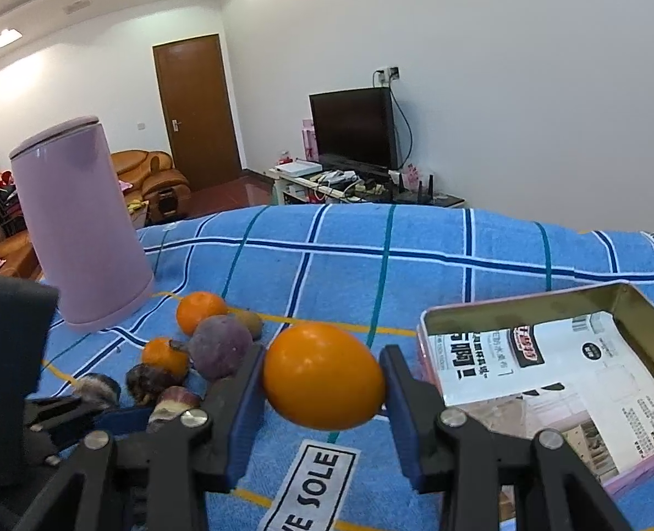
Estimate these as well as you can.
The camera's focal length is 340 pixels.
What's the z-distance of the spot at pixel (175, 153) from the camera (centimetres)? Around 388.7 cm.
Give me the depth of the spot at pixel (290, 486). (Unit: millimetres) Around 159 mm.
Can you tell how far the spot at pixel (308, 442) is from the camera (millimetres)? Around 186 mm.
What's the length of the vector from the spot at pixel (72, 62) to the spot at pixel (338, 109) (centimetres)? Around 370.8 cm.
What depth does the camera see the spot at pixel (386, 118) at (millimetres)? Around 1583 mm.
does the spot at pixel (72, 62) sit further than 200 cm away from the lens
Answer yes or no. Yes.
